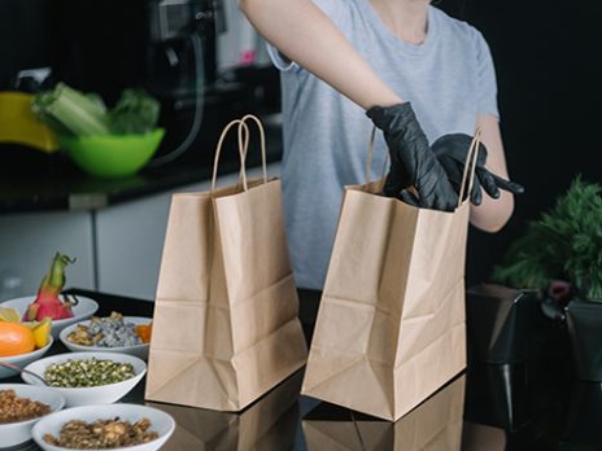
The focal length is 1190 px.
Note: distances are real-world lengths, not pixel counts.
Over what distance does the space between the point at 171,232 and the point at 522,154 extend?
266 cm

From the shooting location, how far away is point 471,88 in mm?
2263

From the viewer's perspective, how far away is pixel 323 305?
5.08 ft

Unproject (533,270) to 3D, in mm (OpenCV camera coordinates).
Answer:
(390, 75, 1972)

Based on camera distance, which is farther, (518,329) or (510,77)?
(510,77)

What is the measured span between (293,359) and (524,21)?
8.20 ft

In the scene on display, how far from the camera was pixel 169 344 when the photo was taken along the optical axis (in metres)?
1.57

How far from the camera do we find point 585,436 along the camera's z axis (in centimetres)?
152

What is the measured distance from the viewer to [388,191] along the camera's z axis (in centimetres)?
165

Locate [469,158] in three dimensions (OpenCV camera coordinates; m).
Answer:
(0.22, -0.09, 1.56)

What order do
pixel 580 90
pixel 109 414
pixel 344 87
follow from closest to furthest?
pixel 109 414 → pixel 344 87 → pixel 580 90

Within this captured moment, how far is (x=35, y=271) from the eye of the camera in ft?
10.8

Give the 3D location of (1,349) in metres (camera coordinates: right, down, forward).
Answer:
(-0.41, 0.17, 1.63)

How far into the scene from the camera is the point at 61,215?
10.5ft

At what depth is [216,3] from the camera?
12.3 ft

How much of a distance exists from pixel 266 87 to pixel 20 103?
1112mm

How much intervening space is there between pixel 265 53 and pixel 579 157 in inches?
45.1

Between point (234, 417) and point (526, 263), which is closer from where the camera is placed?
point (234, 417)

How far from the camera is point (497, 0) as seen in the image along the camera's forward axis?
3.94 metres

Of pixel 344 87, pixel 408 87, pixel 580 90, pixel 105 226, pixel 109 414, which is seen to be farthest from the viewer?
pixel 580 90

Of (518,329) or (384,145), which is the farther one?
(384,145)

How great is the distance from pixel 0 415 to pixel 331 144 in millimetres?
969

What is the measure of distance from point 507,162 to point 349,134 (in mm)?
1926
